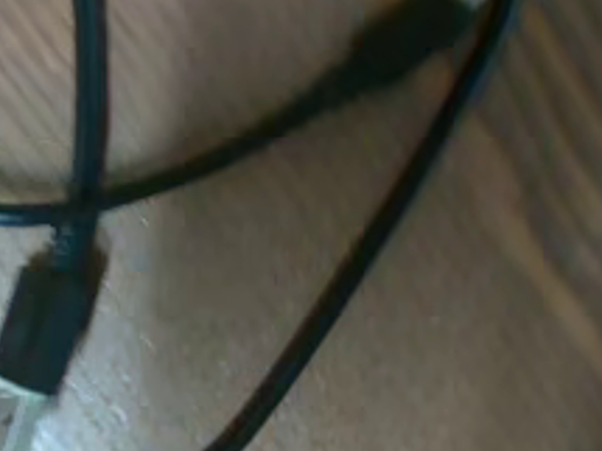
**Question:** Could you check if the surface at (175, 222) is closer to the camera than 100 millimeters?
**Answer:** no

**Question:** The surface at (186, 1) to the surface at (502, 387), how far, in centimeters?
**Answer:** 9.9

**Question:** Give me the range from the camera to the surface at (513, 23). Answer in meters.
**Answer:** 0.187

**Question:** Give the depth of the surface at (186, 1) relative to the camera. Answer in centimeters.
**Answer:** 17.4

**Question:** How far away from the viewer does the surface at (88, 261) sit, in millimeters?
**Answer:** 171

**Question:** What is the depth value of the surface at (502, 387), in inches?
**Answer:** 7.4

